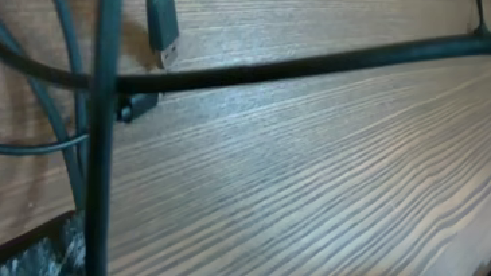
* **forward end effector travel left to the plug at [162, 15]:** 0.121 metres
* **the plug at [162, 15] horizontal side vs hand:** left
